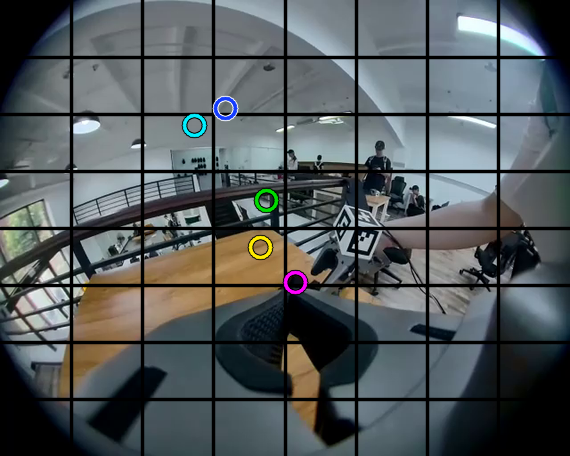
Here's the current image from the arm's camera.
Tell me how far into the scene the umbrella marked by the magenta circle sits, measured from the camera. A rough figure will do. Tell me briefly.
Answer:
Around 0.3 m.
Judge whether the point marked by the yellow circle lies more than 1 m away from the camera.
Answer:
Nope
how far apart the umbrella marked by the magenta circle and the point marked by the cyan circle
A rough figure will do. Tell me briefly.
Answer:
Close to 6.5 m.
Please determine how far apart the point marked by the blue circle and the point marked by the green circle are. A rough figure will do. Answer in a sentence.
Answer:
I'd say 3.9 m.
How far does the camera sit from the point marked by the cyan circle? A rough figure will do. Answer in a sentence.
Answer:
The camera is 3.9 m from the point marked by the cyan circle.
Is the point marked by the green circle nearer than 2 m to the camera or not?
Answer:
Nope
